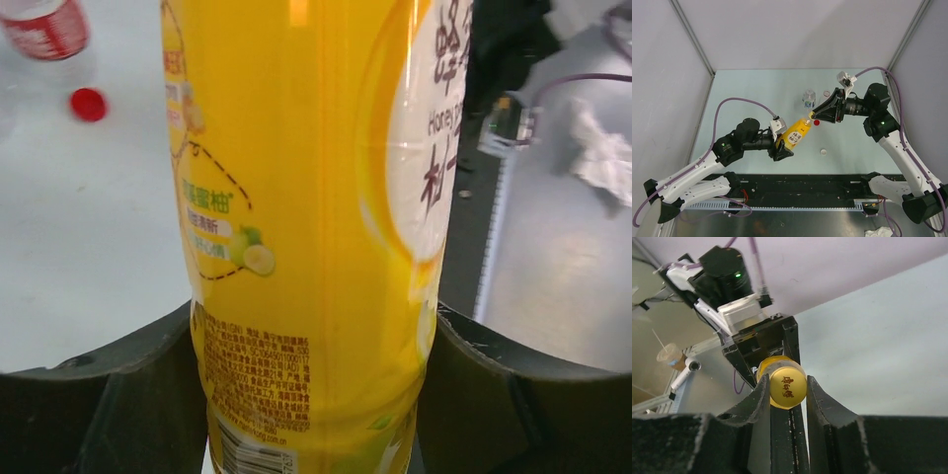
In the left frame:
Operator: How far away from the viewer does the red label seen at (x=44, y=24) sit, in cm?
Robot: 30.4 cm
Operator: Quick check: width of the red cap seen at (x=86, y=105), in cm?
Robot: 3.1 cm
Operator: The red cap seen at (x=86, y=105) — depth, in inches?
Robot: 14.5 in
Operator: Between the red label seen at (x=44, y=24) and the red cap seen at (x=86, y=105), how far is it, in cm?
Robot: 7.6 cm
